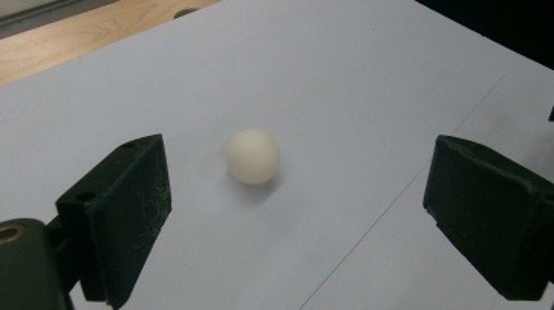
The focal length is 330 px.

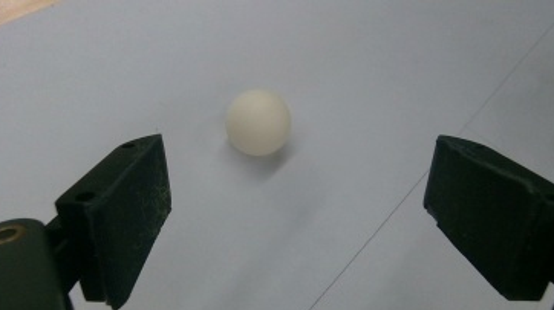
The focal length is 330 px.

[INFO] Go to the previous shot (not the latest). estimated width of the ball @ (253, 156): 3.6 centimeters
